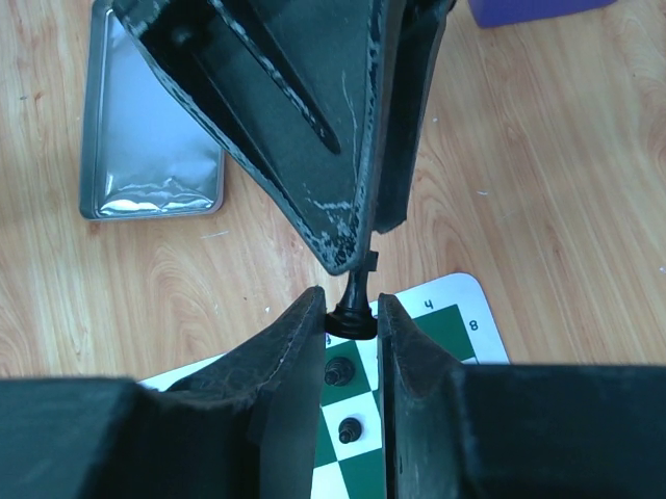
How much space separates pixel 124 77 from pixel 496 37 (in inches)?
11.84

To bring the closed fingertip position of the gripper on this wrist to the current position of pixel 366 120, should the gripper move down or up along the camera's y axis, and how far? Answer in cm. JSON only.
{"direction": "up", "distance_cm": 4.9}

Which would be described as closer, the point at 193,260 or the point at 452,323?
the point at 452,323

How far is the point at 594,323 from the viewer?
0.914 ft

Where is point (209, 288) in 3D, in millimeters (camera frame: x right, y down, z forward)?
(-91, 29, 343)

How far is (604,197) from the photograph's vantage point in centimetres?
28.7

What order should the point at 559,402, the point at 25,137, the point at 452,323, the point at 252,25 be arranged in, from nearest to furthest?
the point at 559,402 < the point at 252,25 < the point at 452,323 < the point at 25,137

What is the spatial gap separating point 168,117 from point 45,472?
374 millimetres

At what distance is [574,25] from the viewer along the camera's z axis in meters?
0.305

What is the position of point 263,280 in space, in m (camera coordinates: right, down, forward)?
(-0.050, 0.023, 0.334)

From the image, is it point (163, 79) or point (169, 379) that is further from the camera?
point (169, 379)

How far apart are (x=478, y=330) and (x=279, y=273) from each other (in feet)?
0.480

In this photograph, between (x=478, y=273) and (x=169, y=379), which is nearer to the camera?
(x=478, y=273)

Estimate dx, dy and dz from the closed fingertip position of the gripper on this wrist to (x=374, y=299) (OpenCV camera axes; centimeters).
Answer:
(2.3, 1.8, 16.5)

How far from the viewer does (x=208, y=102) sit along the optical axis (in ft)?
0.390

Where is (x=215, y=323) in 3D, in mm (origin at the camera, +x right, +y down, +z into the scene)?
(-85, 55, 338)

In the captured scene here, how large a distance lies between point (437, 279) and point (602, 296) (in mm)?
108

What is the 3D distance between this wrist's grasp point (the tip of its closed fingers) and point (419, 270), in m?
0.169

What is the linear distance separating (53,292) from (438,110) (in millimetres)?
333

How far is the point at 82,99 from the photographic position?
0.391 metres

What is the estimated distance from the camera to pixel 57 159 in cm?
38.9

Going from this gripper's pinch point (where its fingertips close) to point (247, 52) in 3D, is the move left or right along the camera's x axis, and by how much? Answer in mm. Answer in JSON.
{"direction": "left", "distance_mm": 28}

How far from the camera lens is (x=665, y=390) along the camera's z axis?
33 mm

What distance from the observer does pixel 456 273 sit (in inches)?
11.89

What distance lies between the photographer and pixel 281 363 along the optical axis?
87 mm

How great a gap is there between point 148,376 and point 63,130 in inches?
8.64

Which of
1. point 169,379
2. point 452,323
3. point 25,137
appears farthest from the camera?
point 25,137
